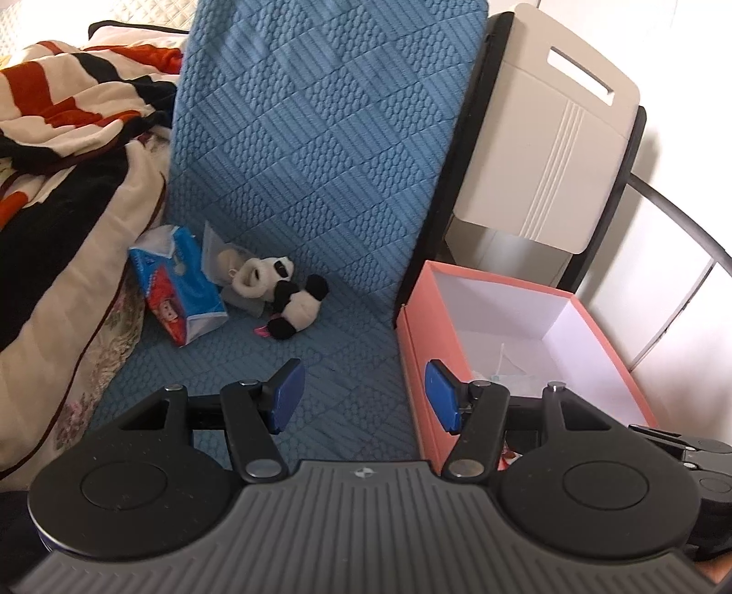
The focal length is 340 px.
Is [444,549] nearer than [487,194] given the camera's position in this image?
Yes

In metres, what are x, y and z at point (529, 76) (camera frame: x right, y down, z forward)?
(0.220, -0.285, 0.356)

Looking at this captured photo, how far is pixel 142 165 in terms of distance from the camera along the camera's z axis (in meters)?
0.352

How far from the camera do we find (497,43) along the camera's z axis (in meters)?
0.326

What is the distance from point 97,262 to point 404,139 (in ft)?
1.236

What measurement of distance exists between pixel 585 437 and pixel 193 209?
18.57 inches

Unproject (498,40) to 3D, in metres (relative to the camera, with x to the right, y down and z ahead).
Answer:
(0.168, -0.312, 0.323)

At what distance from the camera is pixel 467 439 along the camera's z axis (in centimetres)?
7.1

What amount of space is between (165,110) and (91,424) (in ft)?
1.633

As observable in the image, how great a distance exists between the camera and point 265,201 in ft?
1.401

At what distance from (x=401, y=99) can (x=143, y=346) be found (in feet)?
1.419

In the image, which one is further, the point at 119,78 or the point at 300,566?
the point at 119,78

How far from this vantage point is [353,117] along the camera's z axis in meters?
0.376

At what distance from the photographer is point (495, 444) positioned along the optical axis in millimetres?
68

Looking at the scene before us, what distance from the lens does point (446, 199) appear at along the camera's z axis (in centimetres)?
43.5

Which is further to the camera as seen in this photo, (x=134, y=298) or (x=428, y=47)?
(x=134, y=298)

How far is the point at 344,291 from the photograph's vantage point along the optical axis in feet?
1.683

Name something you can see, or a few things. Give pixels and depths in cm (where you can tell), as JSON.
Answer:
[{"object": "clear bag", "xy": [229, 269]}, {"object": "blue tissue pack", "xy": [183, 292], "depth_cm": 39.1}, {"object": "panda toy", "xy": [293, 306], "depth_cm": 43.2}, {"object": "blue mat", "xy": [348, 365], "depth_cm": 43.5}]
